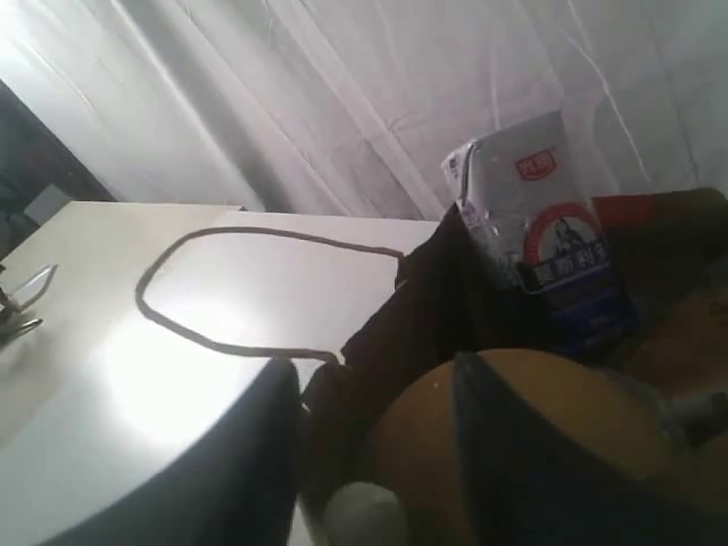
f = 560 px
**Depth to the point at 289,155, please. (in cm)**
104.2 cm

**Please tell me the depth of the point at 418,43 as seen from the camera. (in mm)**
624 mm

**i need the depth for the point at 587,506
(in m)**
0.066 m

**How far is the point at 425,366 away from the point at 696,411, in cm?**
9.8 cm

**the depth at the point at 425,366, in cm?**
23.3 cm

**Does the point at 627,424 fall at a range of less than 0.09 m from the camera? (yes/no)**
No

